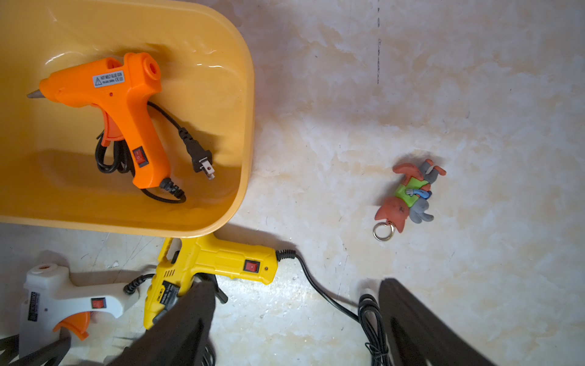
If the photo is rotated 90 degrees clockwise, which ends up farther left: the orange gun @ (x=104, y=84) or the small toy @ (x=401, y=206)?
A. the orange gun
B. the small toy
B
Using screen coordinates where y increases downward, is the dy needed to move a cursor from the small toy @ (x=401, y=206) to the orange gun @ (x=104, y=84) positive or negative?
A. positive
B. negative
B
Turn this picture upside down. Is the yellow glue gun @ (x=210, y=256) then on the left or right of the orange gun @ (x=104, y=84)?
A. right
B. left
B
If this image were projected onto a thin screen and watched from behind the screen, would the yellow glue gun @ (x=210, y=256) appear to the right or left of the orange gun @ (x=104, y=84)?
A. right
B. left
B
